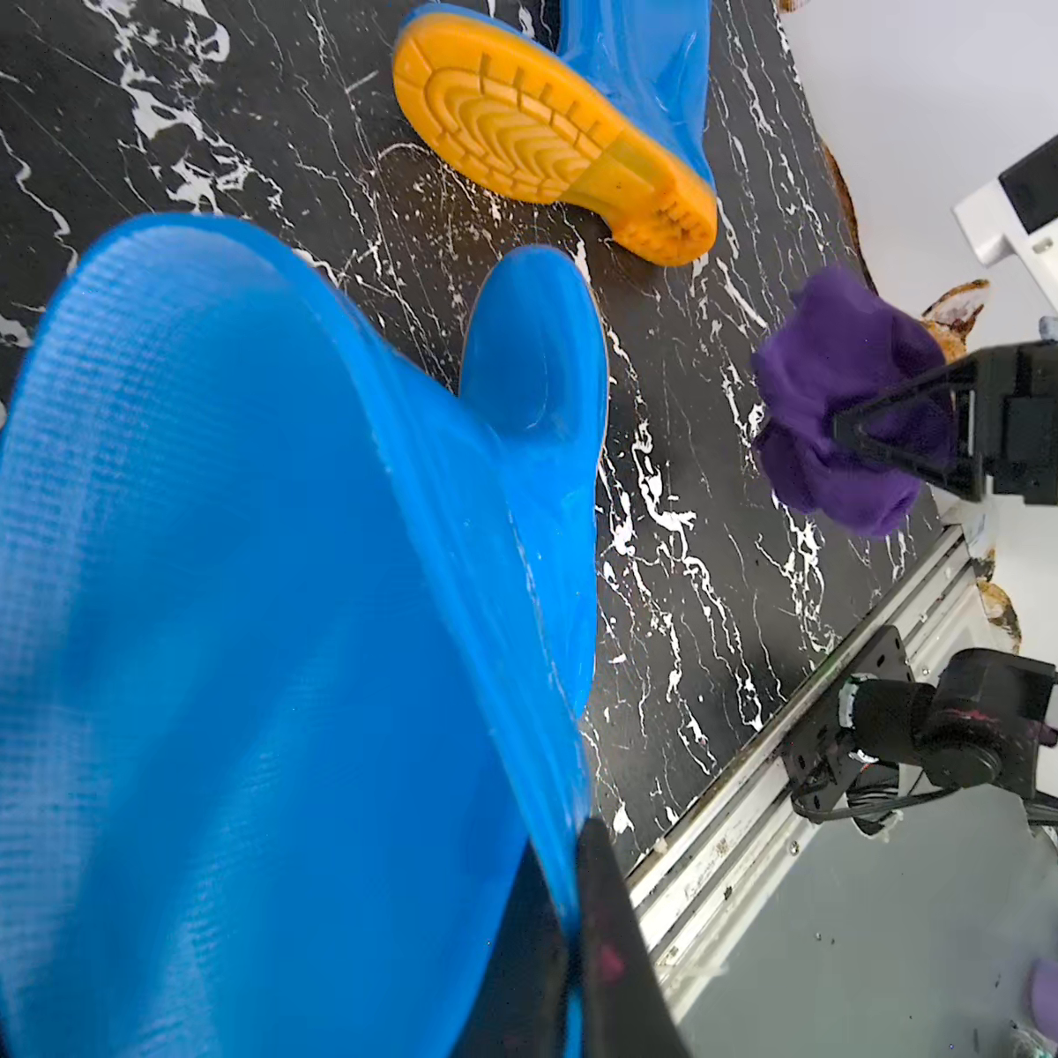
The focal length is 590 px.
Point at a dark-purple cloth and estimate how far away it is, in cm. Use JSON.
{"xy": [850, 346], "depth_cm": 31.8}
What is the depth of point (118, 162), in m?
0.269
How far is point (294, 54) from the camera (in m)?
0.320
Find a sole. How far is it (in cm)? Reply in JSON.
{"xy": [497, 104], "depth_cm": 32.3}
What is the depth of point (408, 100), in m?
0.327
